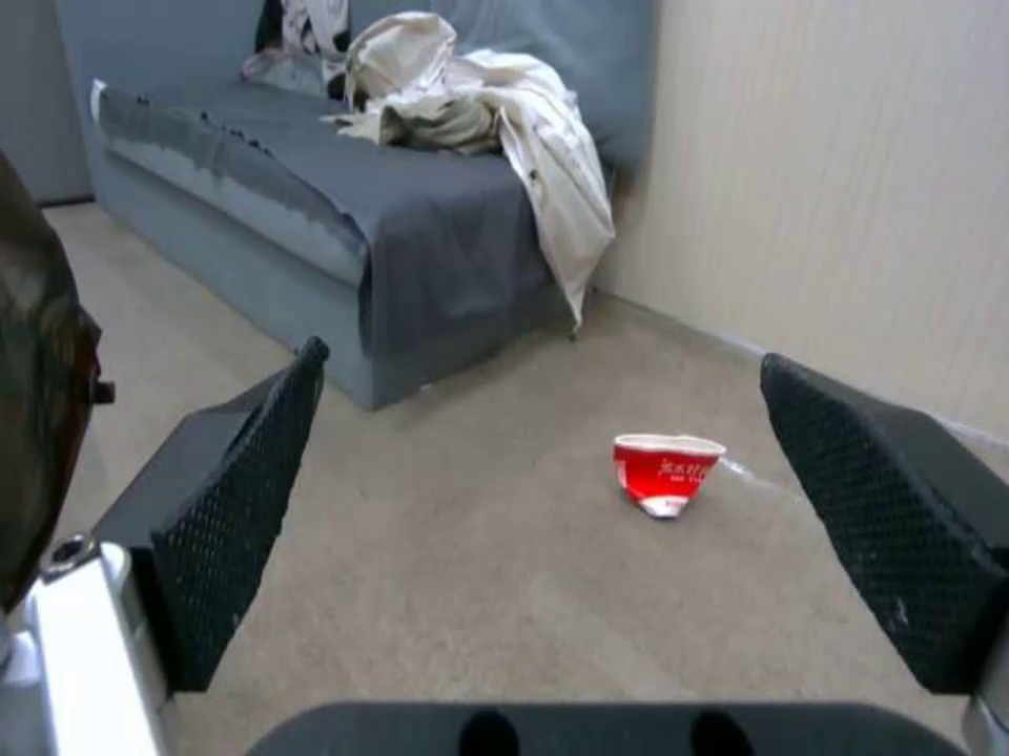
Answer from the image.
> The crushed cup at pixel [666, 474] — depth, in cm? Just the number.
72.8
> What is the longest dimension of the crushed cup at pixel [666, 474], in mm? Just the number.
127
